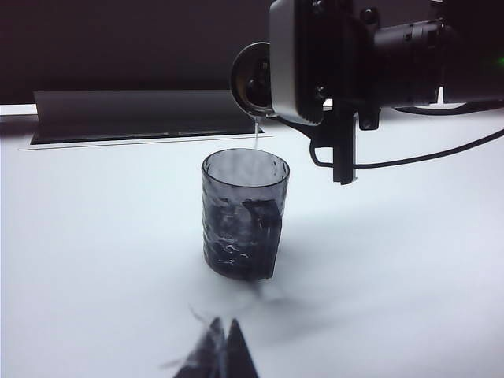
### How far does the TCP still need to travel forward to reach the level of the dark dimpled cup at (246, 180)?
249 millimeters.

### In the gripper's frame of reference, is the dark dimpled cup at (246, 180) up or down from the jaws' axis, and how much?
84 millimeters down.

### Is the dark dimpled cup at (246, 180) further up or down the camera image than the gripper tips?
Up.

